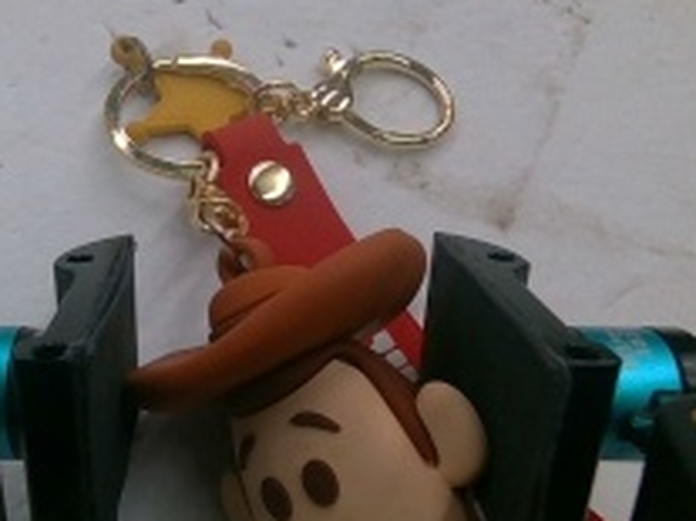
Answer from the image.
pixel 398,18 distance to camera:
0.160 m
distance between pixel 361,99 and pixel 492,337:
0.076 m
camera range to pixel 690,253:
0.141 m
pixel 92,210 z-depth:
0.119 m
